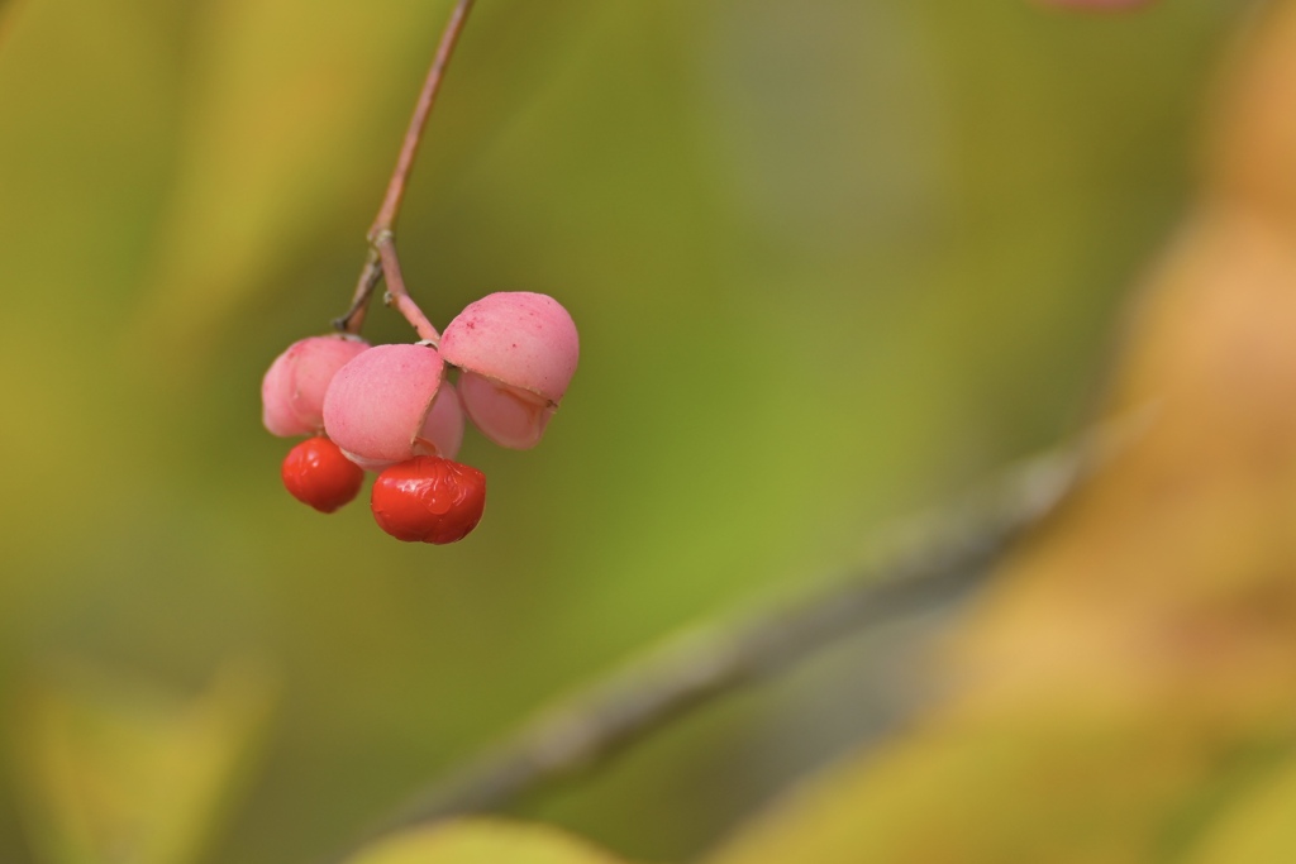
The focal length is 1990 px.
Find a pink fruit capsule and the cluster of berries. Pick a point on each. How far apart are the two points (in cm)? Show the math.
Pink fruit capsule: pixel (511, 363), depth ≈ 11.1 cm
Cluster of berries: pixel (419, 411), depth ≈ 11.3 cm
Difference across the image ≈ 0.6 cm
Depth difference = 11.3 - 11.1 = 0.2 cm
Total distance = sqrt(difference across the image^2 + depth difference^2) = sqrt(0.6^2 + 0.2^2) = 0.6 cm
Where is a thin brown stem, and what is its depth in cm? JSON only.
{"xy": [400, 290], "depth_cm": 11.5}
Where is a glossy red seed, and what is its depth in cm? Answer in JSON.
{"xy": [429, 500], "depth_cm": 11.7}
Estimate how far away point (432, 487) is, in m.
0.117
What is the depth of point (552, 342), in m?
0.112
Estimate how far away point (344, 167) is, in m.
0.173
